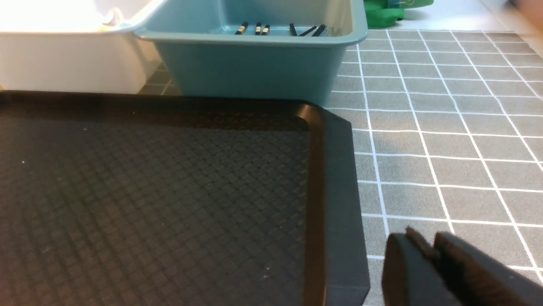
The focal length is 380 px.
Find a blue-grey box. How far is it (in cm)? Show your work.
Pixel: (254, 68)
Opposite edges: (158, 53), (344, 53)
Apparent span = 344 - 158 = 186 px
Physical span ~ 18.2 cm
Distance = focal length * physical span / apparent span = 380 * 18.2 / 186 = 37.2 cm
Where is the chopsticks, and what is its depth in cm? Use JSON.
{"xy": [258, 28], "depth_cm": 61.5}
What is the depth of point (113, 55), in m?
0.413
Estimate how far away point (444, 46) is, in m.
0.578
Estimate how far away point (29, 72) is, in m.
0.430
